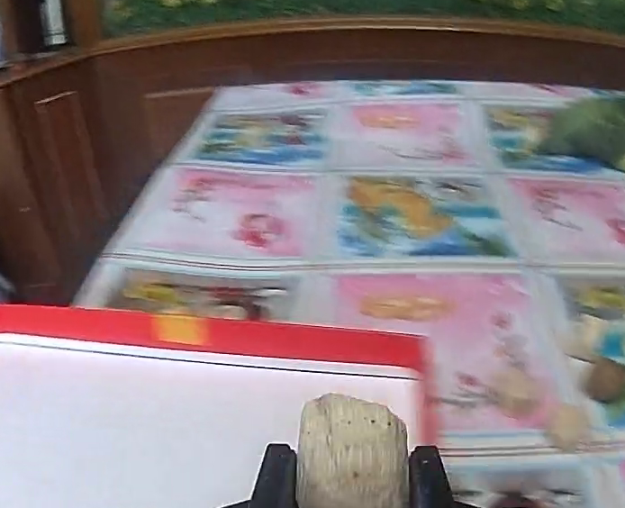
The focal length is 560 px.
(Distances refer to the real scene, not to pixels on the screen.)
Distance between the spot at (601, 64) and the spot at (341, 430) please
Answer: Around 138.5 centimetres.
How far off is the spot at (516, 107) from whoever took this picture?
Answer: Around 57.0 centimetres.
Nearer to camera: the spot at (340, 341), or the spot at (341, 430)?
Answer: The spot at (341, 430).
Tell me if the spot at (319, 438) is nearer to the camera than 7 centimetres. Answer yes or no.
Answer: No.
